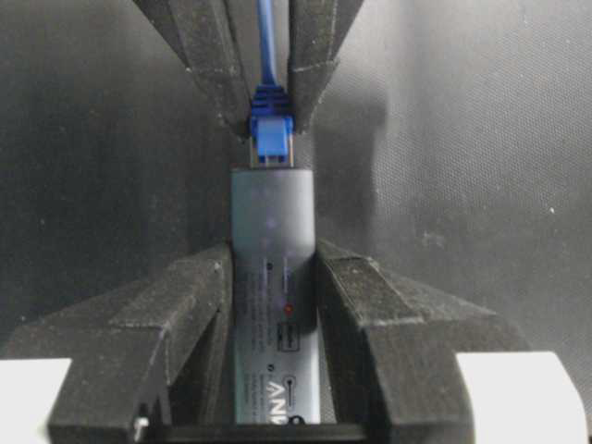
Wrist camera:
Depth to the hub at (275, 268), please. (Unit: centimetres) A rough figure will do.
approx. 14 cm
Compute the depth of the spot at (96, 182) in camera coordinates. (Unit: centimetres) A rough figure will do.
approx. 15 cm
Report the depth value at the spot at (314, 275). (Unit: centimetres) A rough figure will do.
approx. 14 cm
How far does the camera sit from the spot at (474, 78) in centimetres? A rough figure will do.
approx. 15 cm
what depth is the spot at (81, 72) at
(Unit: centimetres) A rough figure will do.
approx. 15 cm
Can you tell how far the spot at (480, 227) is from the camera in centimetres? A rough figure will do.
approx. 15 cm
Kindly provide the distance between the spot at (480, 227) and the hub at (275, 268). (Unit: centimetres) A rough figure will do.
approx. 5 cm
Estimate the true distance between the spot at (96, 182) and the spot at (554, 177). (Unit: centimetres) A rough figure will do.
approx. 12 cm
